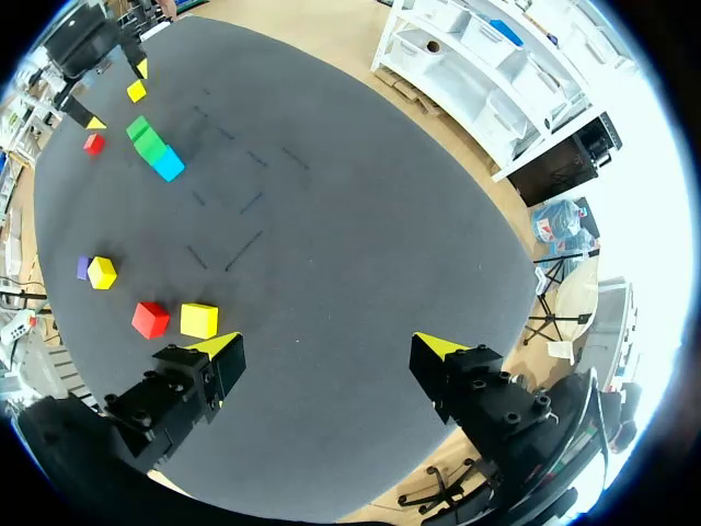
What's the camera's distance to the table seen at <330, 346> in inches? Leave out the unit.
9.1
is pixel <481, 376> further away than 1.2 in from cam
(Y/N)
Y
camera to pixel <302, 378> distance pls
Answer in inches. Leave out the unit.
8.7
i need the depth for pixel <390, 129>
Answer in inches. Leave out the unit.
11.0
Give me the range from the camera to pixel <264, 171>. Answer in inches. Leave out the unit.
9.8
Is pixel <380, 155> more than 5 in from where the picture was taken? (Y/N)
Y
